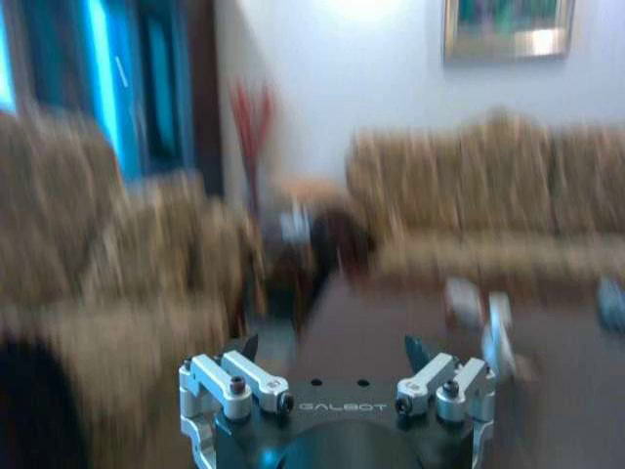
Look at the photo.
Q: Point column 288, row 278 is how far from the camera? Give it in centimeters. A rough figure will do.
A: That's 188 centimeters.
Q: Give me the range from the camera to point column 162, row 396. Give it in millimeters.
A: That's 824 millimeters.
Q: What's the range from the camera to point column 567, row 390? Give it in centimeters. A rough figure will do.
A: The camera is 55 centimeters from point column 567, row 390.
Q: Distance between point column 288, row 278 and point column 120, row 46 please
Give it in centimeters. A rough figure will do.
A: approx 198 centimeters
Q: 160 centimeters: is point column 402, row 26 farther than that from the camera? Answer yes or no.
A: yes
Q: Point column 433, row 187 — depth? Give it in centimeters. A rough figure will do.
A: 208 centimeters from the camera.
